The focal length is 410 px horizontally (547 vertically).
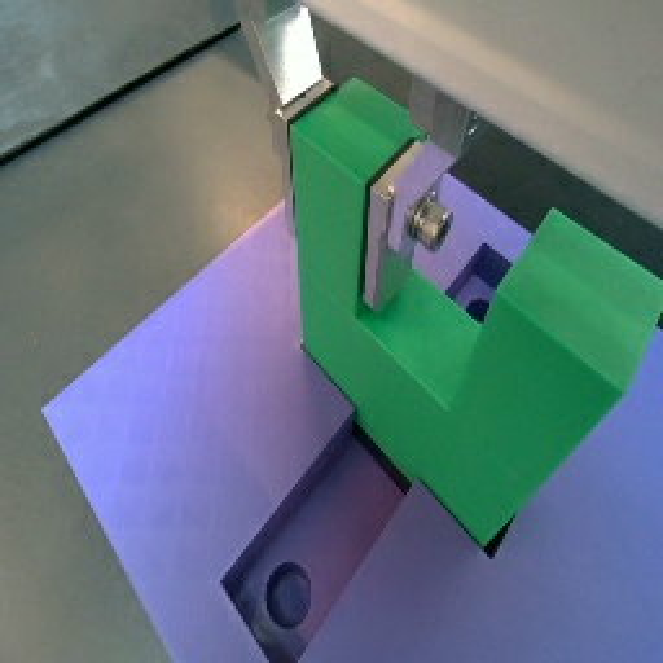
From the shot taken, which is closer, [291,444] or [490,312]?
[490,312]

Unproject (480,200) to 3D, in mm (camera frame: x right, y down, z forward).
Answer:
(93, -58, 239)

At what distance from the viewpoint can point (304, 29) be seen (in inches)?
4.91

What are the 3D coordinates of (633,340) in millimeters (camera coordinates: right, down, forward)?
(68, 2, 88)

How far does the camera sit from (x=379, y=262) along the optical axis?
12.5 centimetres

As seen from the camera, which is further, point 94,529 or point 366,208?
point 94,529

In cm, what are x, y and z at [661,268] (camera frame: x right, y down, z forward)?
(23.7, -3.3, 28.1)

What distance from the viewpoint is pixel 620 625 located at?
14.2 centimetres

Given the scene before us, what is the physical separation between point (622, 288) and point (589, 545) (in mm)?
97

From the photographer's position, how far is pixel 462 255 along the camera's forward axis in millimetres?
220

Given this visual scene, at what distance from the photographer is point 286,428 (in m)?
0.173

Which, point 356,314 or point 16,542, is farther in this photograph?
point 16,542

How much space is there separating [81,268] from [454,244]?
24.8 centimetres

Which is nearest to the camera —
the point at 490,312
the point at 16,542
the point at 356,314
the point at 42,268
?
the point at 490,312

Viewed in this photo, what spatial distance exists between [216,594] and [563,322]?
5.10 inches

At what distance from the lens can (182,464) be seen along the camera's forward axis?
165mm

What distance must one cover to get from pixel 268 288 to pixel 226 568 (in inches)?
3.98

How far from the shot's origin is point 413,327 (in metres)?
0.145

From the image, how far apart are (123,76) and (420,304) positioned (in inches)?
13.88

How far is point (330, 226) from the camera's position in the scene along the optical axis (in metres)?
0.131

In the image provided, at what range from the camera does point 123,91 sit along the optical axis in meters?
0.372

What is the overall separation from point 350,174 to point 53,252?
265 millimetres

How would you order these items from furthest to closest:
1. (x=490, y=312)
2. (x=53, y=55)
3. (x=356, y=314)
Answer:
(x=53, y=55) → (x=356, y=314) → (x=490, y=312)
